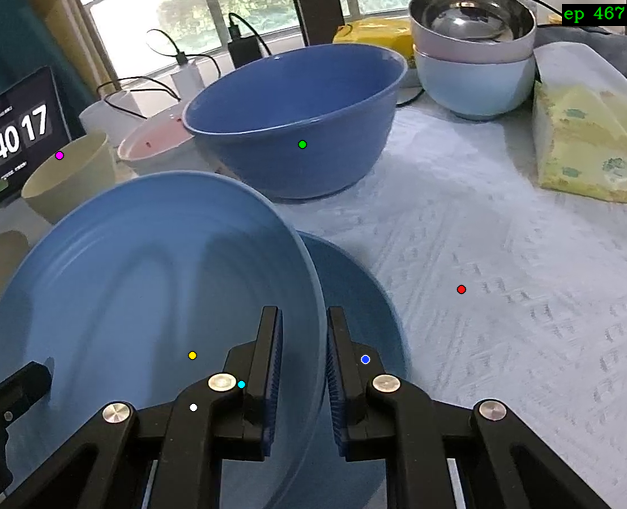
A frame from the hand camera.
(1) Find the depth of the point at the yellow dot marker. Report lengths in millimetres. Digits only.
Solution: 147
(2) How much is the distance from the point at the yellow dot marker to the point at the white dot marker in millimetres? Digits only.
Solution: 83
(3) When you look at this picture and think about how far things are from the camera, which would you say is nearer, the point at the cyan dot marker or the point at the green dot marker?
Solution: point at the cyan dot marker
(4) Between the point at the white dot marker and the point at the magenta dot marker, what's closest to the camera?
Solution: point at the white dot marker
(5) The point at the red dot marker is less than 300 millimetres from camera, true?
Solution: Yep.
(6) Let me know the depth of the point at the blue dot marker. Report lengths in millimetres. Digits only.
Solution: 93
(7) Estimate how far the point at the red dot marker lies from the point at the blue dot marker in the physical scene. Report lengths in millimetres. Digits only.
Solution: 109
